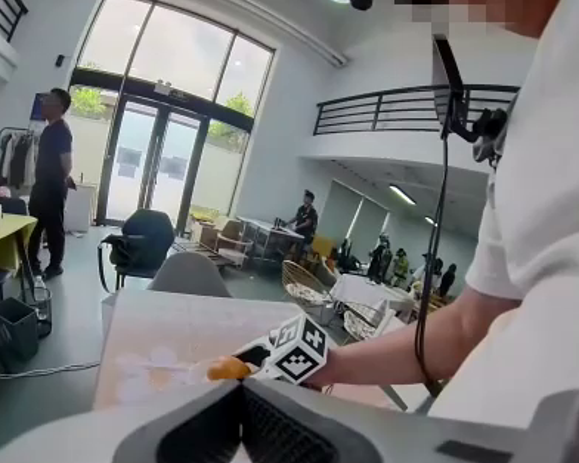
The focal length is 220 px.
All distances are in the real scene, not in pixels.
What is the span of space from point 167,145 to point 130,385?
440.5 centimetres

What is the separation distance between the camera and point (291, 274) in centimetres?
204.8

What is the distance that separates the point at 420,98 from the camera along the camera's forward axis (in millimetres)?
3346

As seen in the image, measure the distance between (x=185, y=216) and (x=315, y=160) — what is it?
3242 mm

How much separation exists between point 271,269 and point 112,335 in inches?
146.81

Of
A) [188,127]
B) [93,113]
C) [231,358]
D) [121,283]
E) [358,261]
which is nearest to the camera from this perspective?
[231,358]

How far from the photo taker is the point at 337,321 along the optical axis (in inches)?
104.27

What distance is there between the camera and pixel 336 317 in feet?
8.667

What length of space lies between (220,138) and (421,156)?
352.9cm

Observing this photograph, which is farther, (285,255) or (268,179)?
(268,179)

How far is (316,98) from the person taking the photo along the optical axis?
501.9 cm

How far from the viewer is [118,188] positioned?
3325 millimetres

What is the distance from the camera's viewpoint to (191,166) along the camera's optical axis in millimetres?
4063

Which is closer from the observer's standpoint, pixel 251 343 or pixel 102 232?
pixel 251 343

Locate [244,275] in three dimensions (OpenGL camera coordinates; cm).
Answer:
(-67.4, -66.7, -327.8)

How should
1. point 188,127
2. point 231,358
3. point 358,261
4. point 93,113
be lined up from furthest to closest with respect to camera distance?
point 358,261 > point 188,127 > point 93,113 > point 231,358

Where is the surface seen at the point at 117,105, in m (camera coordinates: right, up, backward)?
(-2.756, 2.303, -2.943)

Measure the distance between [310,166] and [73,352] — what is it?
537.5 centimetres

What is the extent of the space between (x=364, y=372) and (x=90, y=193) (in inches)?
159.47

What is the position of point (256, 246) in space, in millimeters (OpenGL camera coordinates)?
(-568, -249, -3833)

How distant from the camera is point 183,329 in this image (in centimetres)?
50.0

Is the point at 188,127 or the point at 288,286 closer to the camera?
the point at 288,286

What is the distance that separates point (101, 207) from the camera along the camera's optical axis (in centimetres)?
313.6
